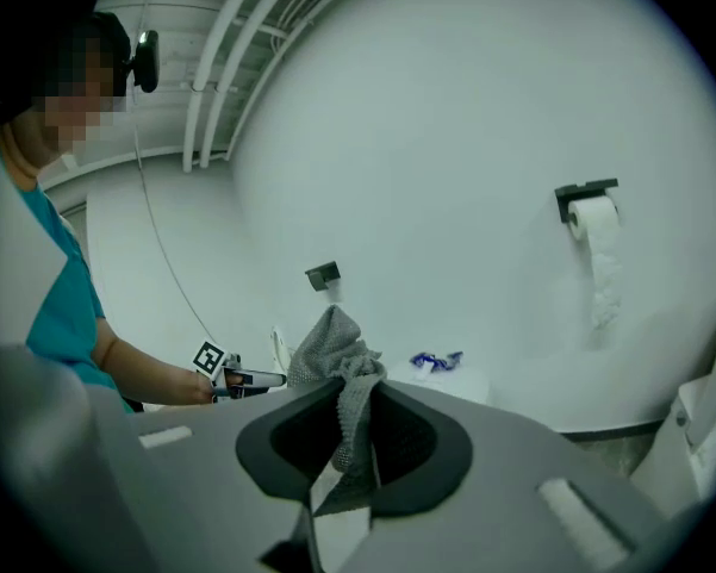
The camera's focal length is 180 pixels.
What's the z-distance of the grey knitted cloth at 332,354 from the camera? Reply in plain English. The depth is 4.3 in.
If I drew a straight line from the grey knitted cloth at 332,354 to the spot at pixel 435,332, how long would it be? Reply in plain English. ~28.4 in
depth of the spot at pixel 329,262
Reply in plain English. The spot at pixel 329,262 sits about 37.7 in away.
